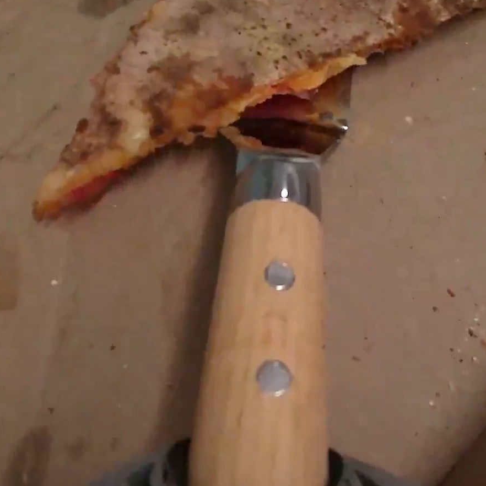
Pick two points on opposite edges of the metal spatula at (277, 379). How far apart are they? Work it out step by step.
Real span ≈ 2.6 cm
Opposite edges: (202, 375), (325, 383)
Span in the image = sqrt((325 - 202)^2 + (383 - 375)^2) = 123 px
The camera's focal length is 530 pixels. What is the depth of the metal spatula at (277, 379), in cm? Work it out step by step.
Depth = focal length * real span / span in the image = 530 * 2.6 / 123 = 11.2 cm
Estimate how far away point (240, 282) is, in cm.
12.1
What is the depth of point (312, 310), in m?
0.12
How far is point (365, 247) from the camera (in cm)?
14.9
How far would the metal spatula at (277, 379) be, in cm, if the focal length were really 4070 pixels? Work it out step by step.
Depth = focal length * real span / span in the image = 4070 * 2.6 / 123 = 86.0 cm
